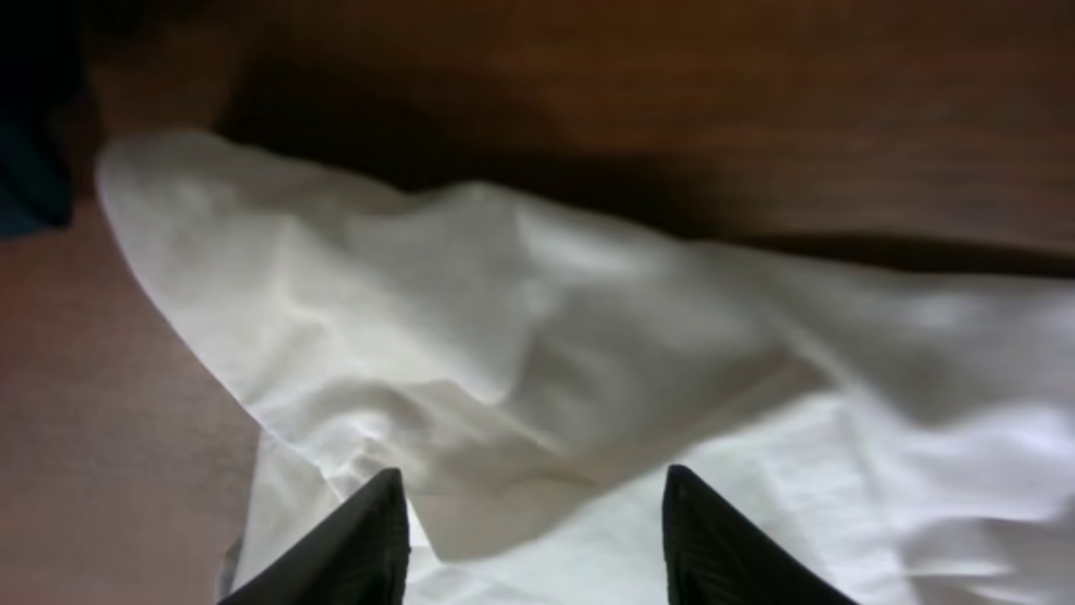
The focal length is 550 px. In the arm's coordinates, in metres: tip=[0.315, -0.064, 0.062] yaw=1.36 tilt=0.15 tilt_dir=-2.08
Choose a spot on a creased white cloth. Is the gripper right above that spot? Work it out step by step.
Creased white cloth: pixel (467, 335)
Where the gripper would land: (565, 356)
Offset right in the picture: about -0.022 m
Offset up in the picture: about 0.012 m
Picture right, in the arm's axes = (cos(yaw), sin(yaw)) = (cos(1.36), sin(1.36)) = (0.209, 0.978)
Picture up, in the arm's axes = (-sin(yaw), cos(yaw)) = (-0.978, 0.209)
Move = offset right * picture right + offset up * picture up = -0.022 * (0.209, 0.978) + 0.012 * (-0.978, 0.209) = (-0.016, -0.019) m
Goal = tip + move = (0.315, -0.064) + (-0.016, -0.019) = (0.299, -0.083) m
Distance to move = sqrt((-0.016)^2 + (-0.019)^2) = 0.025 m
Lined up (within 0.02 m)? 0.025 >= 0.02, so no
